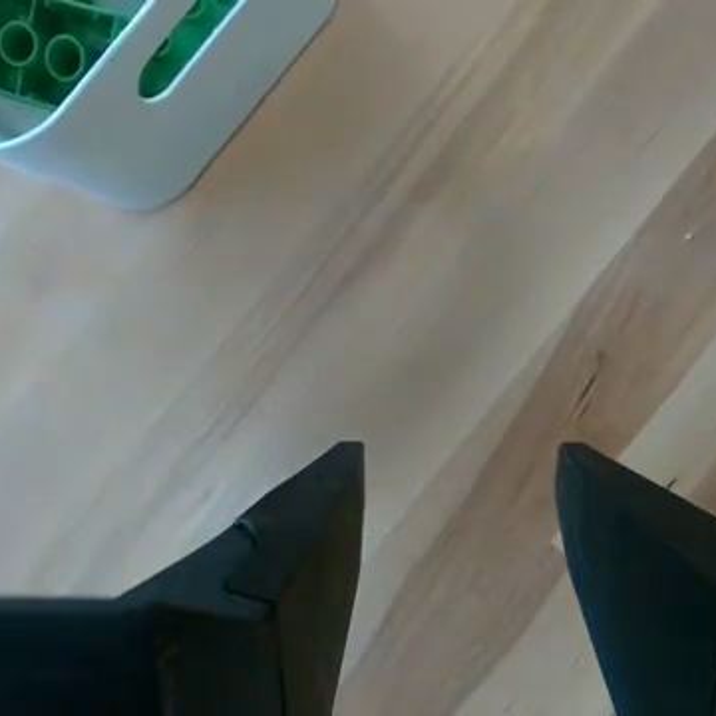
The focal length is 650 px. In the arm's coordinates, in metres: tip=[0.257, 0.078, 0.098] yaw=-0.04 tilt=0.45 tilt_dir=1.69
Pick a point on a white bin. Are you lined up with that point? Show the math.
White bin: pixel (122, 146)
Going straight down, the gripper lands at: (467, 451)
Error right in the picture: about -0.099 m
Error up in the picture: about 0.088 m
Picture right, in the arm's axes = (cos(yaw), sin(yaw)) = (cos(-0.04), sin(-0.04)) = (0.999, -0.040)
Picture up, in the arm's axes = (-sin(yaw), cos(yaw)) = (0.040, 0.999)
Move = error right * picture right + error up * picture up = -0.099 * (0.999, -0.040) + 0.088 * (0.040, 0.999) = (-0.095, 0.092) m
New position = tip + move = (0.257, 0.078) + (-0.095, 0.092) = (0.162, 0.170) m
Length of the move = sqrt((-0.095)^2 + 0.092^2) = 0.132 m
Lined up (within 0.02 m)? 0.132 >= 0.02, so no
